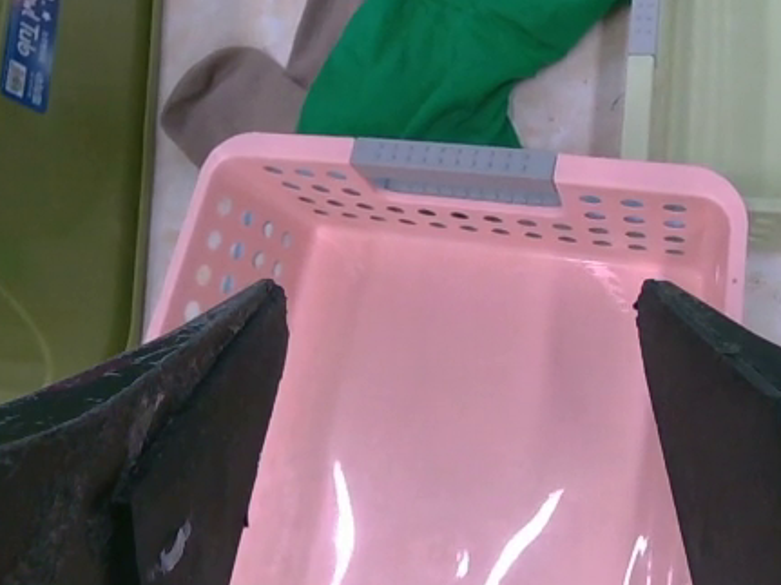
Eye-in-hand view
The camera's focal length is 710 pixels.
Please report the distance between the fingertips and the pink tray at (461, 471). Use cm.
roughly 18.9 centimeters
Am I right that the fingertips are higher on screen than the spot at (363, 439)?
yes
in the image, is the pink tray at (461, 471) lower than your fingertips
yes
